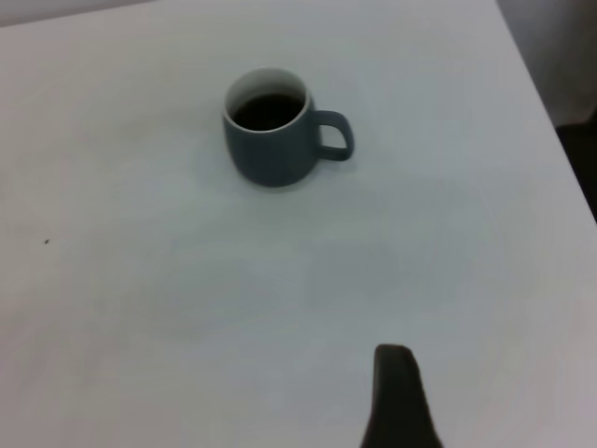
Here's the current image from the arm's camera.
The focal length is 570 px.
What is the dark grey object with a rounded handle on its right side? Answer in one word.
Mug

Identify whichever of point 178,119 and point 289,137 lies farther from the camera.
Point 178,119

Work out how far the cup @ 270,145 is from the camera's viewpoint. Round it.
~51 centimeters

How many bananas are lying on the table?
There are no bananas on the table.

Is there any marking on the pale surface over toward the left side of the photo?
Yes, there is a tiny dark speck on it.

